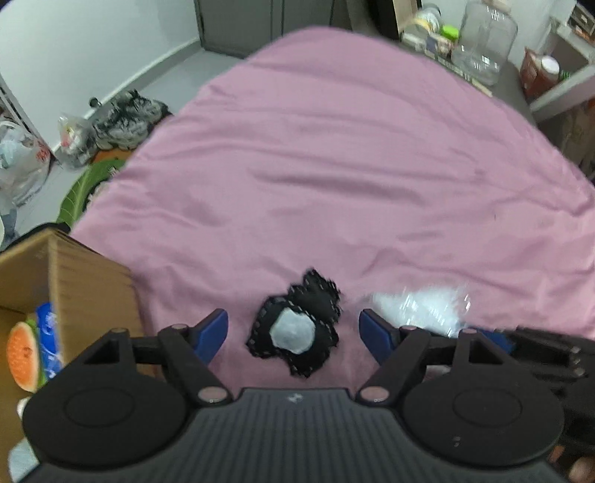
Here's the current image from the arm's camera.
1. Work out how far the spot at (213, 46) is from the camera's viewpoint.
1. 0.609 meters
2. 0.345 meters
3. 1.076 meters
4. 1.901 meters
3
2. Please compute the straight-line distance between the spot at (373, 266) and the spot at (134, 171).
1. 0.657 meters
2. 0.237 meters
3. 1.095 meters
4. 0.394 meters
2
3. Compute the depth of the spot at (373, 266) in camera coordinates.
1. 0.205 meters
2. 0.113 meters
1
4. what's the real distance the spot at (98, 296) to the spot at (296, 14)
1. 0.559 meters
2. 0.796 meters
3. 1.133 meters
3
5. Looking at this photo, would you say the spot at (159, 282) is nearer to the camera than the spot at (134, 171)?
1. Yes
2. No
1
